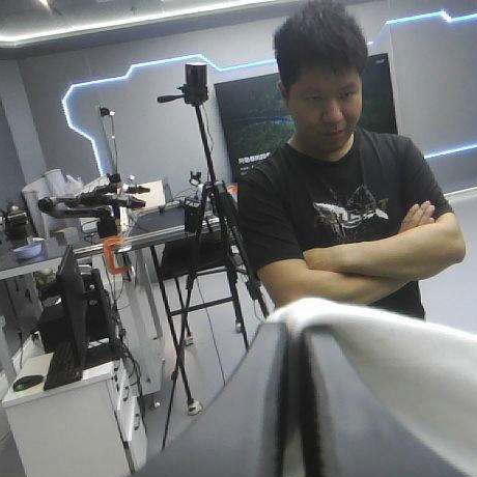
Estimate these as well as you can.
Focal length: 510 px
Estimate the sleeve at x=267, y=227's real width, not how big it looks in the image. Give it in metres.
0.090 metres
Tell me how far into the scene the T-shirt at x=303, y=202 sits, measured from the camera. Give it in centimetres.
94.1 centimetres
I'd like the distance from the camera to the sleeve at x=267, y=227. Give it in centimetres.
91.8 centimetres
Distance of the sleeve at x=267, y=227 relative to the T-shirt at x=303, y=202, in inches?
3.3 inches
